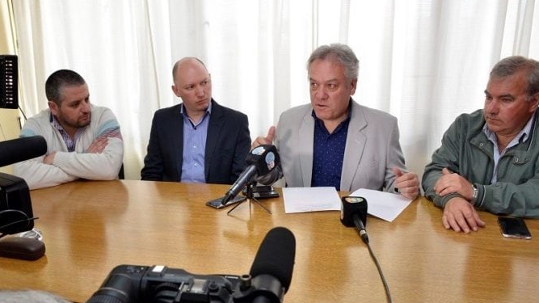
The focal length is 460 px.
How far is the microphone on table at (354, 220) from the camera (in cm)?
158.7
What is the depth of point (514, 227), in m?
1.568
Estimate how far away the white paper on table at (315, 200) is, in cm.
188.0
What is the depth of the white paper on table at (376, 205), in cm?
182.5
